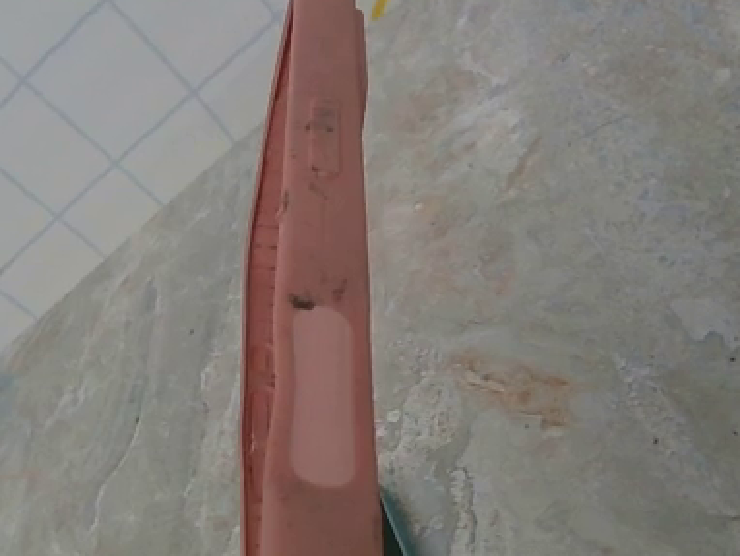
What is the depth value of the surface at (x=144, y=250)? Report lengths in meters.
0.500 meters from the camera.
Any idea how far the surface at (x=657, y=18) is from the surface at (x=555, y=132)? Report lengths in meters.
roughly 0.063 meters
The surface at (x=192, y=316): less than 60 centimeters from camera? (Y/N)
Y
